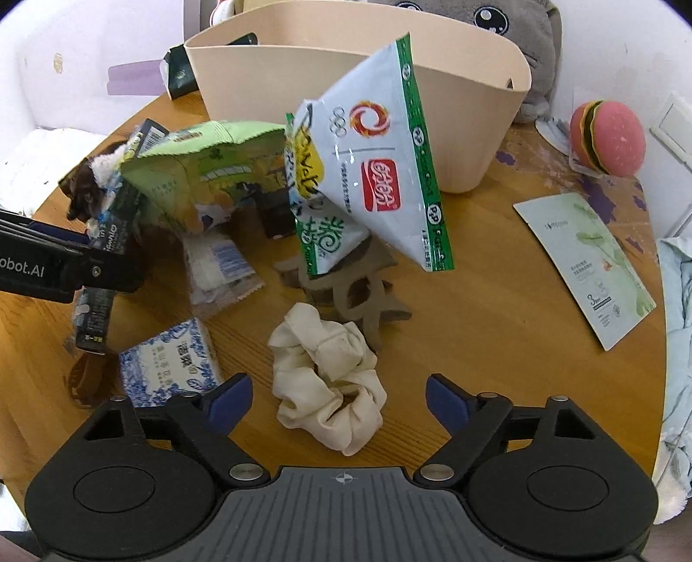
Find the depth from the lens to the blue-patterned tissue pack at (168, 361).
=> 163 mm
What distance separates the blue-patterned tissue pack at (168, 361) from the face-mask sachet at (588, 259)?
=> 339 mm
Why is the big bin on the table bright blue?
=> The bin isn't blue; it's a pale beige colour.
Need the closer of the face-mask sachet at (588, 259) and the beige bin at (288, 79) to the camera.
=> the beige bin
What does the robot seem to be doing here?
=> Tidying a cluttered table
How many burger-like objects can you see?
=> There is one burger-like object.
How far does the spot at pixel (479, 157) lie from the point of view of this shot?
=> 212 mm
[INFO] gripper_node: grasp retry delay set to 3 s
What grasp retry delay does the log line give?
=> The grasp retry delay is 3 s.
